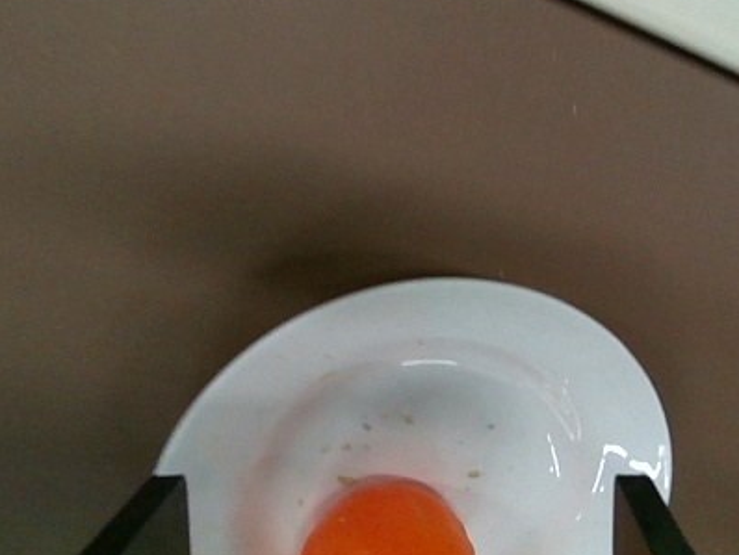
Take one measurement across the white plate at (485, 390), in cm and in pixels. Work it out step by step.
Physical span ≈ 22.7 cm
Edges: (158, 466), (671, 466)
Span in pixels = 671 - 158 = 513 px
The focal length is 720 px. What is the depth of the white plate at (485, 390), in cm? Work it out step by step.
Depth = focal length × physical span / span in pixels = 720 × 22.7 / 513 = 31.9 cm
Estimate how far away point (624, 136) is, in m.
0.31
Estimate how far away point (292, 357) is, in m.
0.28
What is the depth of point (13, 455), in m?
0.28
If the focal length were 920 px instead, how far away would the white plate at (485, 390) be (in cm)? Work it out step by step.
Depth = focal length × physical span / span in pixels = 920 × 22.7 / 513 = 40.7 cm
